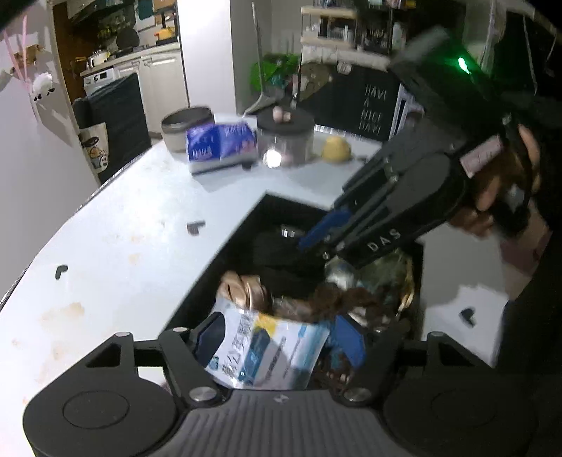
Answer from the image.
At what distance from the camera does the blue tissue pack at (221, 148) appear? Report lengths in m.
~0.396 meters.
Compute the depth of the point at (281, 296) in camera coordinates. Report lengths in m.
~0.236 meters.
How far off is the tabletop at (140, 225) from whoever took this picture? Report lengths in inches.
~13.5 inches.
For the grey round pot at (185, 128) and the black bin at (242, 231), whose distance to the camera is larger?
The grey round pot.
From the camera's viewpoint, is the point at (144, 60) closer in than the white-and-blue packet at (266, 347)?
No.
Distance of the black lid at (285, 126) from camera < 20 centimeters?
No.
